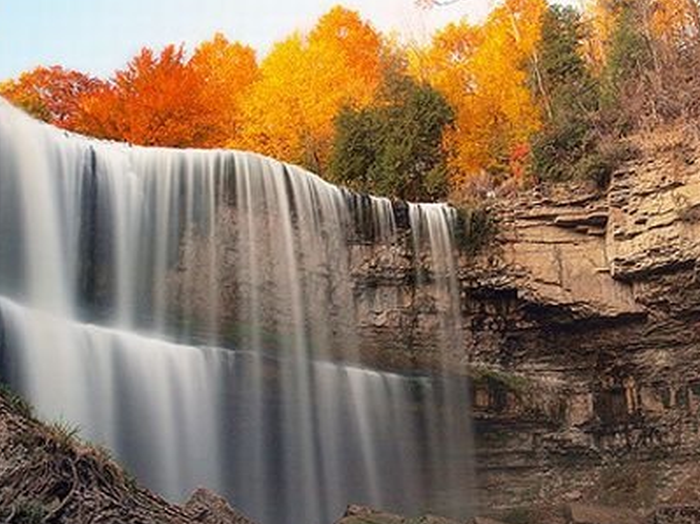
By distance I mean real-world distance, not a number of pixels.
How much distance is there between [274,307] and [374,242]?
300cm

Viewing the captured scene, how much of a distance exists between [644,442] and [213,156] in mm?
13342

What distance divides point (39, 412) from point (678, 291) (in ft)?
48.0

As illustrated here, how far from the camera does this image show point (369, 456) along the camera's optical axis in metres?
20.0

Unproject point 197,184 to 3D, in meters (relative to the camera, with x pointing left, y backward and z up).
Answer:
(3.56, -19.08, 1.81)

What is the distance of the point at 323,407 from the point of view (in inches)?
780

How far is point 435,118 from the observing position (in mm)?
24235

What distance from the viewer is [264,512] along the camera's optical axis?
18386 millimetres

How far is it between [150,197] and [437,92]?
10610 mm

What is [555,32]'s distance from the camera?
2694 centimetres

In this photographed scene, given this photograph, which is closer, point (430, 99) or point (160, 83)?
point (430, 99)

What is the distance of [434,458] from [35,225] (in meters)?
11.3

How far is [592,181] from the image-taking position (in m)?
20.6

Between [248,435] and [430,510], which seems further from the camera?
[430,510]

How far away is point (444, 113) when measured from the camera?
24.4 meters

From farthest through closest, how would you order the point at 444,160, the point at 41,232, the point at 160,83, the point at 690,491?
the point at 160,83 > the point at 444,160 > the point at 690,491 > the point at 41,232

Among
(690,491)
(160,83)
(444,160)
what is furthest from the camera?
(160,83)

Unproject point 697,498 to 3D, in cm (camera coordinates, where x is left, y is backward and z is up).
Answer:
(-843, -1930, -574)

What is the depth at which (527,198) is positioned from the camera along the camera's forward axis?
20.9 m

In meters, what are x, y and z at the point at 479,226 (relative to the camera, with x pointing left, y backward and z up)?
(-3.34, -20.72, 0.90)

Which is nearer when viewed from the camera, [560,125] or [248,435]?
[248,435]

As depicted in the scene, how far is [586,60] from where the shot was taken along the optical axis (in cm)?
2733

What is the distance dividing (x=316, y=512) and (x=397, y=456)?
262 centimetres
